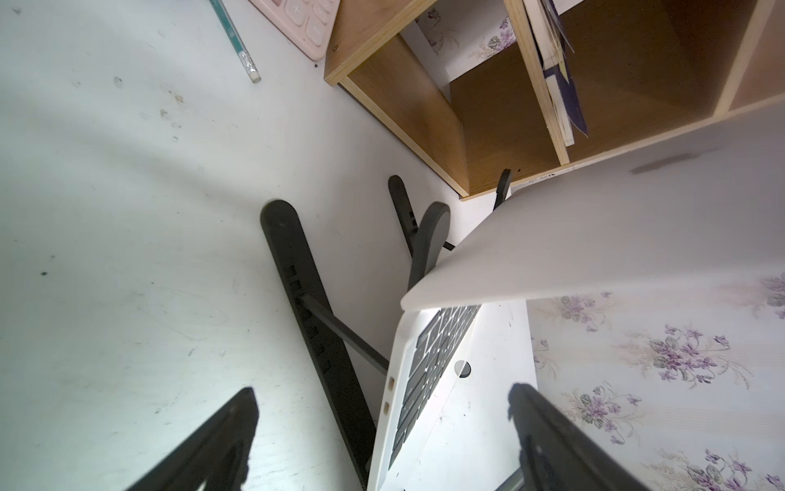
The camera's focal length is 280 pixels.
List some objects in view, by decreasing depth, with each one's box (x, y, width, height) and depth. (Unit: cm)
wooden shelf: [450, 45, 110, 149]; 50.2 cm
wooden shelf: [562, 0, 192, 161]; 37.0 cm
wooden shelf: [341, 35, 128, 161]; 34.3 cm
wooden shelf: [325, 0, 110, 85]; 25.2 cm
book: [523, 0, 65, 146]; 24.3 cm
wooden shelf: [505, 0, 64, 165]; 22.3 cm
black laptop stand: [260, 170, 250, 319]; 21.2 cm
teal pencil: [210, 0, 51, 83]; 20.2 cm
white laptop: [368, 305, 112, 185]; 15.1 cm

